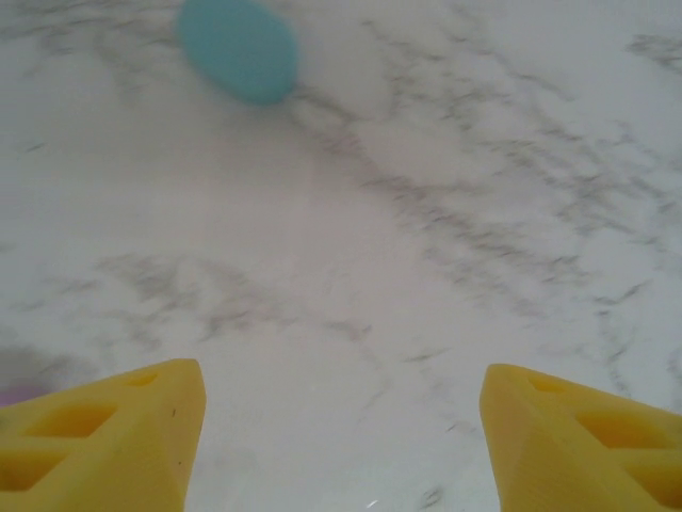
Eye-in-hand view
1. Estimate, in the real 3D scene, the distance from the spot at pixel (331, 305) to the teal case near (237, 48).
5.1 in.
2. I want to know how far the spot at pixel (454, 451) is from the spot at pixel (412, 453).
0.9 in.
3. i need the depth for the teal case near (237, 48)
7.5 in.
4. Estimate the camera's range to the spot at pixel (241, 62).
7.5 in.
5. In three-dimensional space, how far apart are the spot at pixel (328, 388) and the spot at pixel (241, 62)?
6.4 in.
